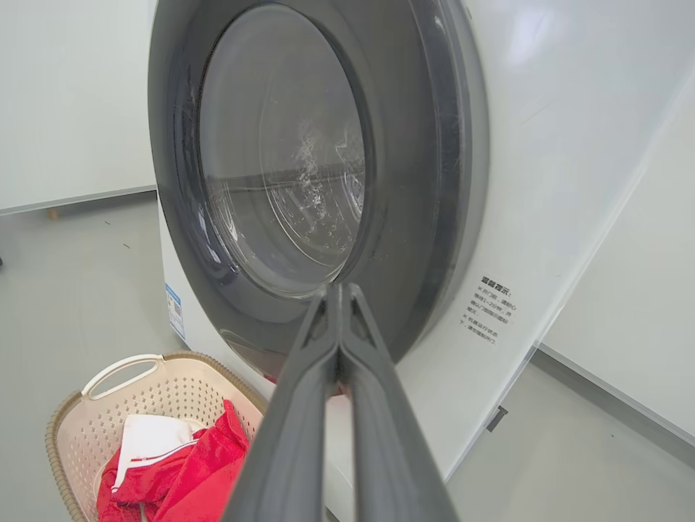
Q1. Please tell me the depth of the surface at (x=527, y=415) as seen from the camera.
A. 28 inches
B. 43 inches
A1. A

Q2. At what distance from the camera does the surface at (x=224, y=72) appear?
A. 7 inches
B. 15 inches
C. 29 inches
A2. B

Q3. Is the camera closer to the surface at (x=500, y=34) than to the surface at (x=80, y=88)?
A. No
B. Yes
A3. B

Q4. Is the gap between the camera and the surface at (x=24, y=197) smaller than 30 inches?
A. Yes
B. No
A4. B

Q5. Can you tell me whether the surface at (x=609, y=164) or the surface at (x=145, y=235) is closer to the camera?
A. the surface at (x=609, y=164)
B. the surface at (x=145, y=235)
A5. A

